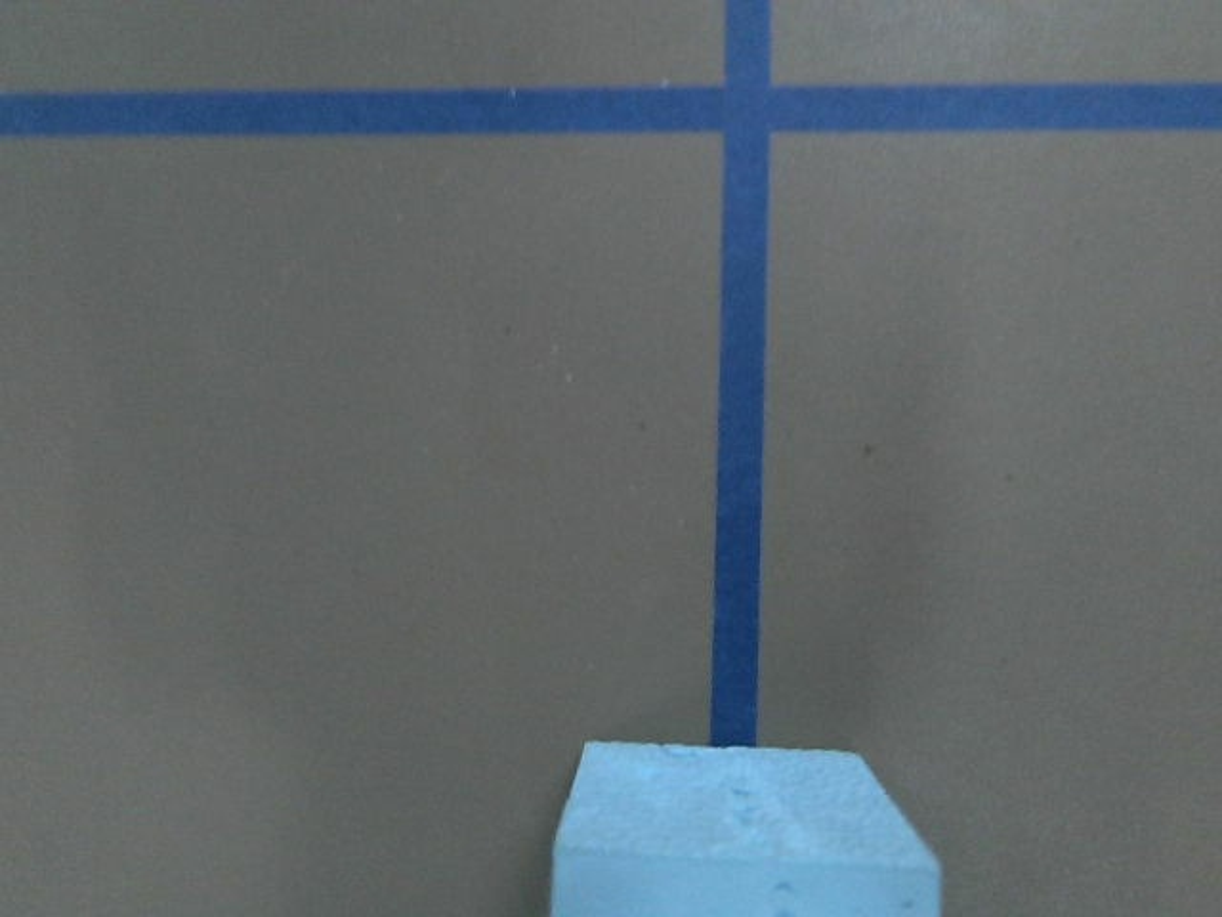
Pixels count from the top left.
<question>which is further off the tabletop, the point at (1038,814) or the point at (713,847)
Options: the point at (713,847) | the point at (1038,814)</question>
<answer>the point at (713,847)</answer>
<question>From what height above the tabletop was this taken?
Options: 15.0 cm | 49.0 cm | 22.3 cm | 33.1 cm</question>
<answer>22.3 cm</answer>
